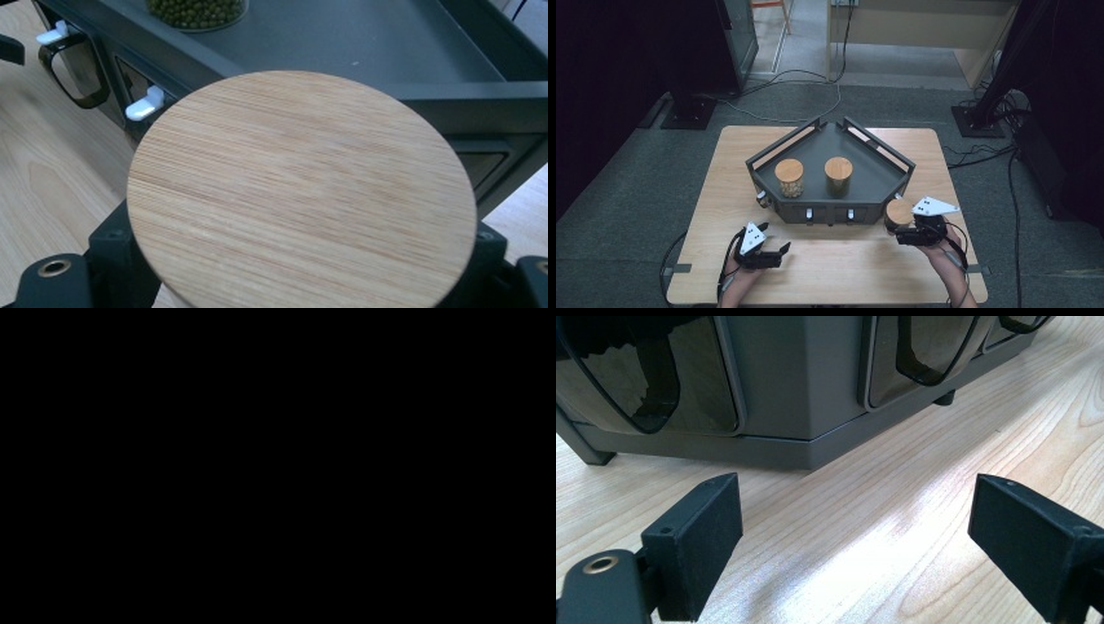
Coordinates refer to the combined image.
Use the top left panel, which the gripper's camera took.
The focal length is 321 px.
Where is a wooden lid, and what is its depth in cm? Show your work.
Location: (300, 203)
Edge pixels: (131, 167), (472, 246)
Apparent size = √((472 - 131)² + (246 - 167)²) = 350 px
Actual size ≈ 7.7 cm
Distance from the camera = focal length · actual size / apparent size = 321 · 7.7 / 350 = 7.1 cm
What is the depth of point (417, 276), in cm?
6.1
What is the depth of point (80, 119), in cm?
31.6
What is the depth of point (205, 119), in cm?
8.7
